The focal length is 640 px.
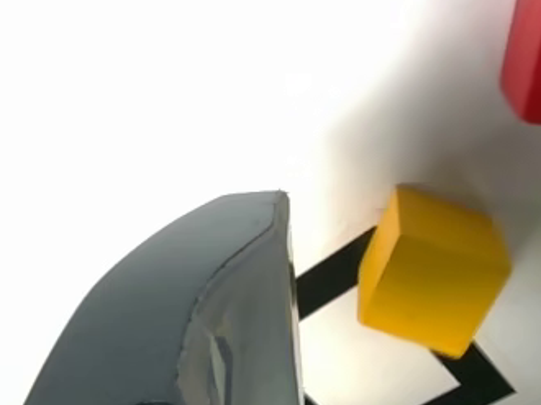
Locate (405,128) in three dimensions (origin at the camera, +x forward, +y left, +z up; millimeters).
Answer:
(235, -49, 27)

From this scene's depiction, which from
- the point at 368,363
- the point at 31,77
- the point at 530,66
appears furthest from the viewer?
the point at 368,363

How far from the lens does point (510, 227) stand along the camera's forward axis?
246 millimetres

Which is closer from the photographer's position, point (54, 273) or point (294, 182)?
point (294, 182)

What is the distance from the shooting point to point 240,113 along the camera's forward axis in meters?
0.241

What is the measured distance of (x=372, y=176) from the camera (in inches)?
9.63

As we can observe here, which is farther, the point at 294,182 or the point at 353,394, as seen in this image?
the point at 353,394

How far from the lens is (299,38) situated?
226 mm

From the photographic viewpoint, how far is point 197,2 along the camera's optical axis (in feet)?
0.740

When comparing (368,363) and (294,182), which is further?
(368,363)

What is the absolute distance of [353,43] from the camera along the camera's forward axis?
0.737 ft

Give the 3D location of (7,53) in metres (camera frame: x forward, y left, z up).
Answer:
(0.242, 0.097, 0.055)

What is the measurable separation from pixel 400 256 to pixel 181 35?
0.356 feet

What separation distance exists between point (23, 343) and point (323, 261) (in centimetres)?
15.3

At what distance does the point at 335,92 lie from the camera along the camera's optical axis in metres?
0.233

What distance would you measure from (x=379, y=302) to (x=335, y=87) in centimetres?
7.8

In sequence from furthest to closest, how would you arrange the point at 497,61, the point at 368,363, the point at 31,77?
the point at 368,363 → the point at 31,77 → the point at 497,61

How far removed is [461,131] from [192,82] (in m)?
0.099

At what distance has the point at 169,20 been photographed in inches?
9.03

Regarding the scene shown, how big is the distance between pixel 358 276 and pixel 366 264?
0.77 inches

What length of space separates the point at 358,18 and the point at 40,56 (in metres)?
0.116

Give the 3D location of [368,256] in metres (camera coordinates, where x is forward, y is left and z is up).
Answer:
(0.251, -0.038, -0.021)

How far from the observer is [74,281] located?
0.285 meters
